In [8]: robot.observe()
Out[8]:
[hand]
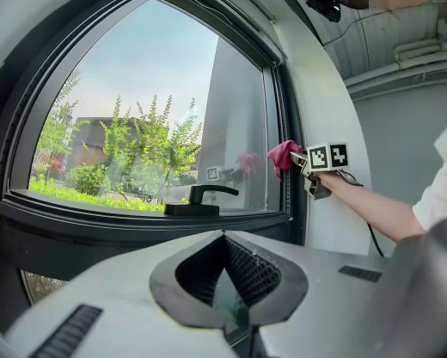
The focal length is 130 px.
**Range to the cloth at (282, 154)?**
427 mm.

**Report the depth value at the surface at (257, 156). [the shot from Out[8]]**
536 mm.

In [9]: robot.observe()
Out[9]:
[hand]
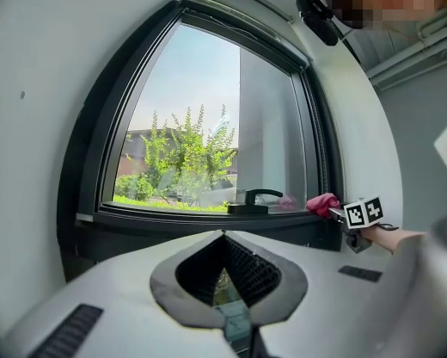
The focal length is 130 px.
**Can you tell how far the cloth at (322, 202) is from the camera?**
397 mm.

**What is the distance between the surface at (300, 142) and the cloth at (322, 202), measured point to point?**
313 mm.

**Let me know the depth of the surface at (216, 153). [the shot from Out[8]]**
400 mm.

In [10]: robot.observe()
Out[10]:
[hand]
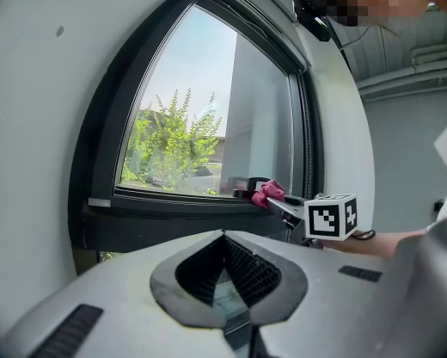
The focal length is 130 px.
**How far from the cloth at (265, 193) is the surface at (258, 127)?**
306 mm.

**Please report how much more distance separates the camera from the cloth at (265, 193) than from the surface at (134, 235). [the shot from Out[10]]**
150 mm.

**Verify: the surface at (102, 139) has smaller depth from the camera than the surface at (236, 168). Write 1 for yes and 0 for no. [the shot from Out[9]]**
1

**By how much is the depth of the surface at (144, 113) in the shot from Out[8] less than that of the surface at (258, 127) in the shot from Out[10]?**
249 mm.

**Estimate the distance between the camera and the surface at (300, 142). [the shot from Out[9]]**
563 mm.

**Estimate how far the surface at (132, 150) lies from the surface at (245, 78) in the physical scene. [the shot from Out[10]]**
501 mm.

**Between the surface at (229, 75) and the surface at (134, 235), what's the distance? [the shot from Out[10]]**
543 mm.

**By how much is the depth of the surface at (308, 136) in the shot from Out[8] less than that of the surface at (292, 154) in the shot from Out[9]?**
94 mm.

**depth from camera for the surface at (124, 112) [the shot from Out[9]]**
209 mm.

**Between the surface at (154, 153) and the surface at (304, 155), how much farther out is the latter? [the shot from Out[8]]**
83 mm.

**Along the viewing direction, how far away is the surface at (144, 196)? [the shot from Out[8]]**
255 mm.

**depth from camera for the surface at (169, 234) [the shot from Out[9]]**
206 mm.

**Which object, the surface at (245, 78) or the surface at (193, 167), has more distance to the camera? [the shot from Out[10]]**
The surface at (245, 78).

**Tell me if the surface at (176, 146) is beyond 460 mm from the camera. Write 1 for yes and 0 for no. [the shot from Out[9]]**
0

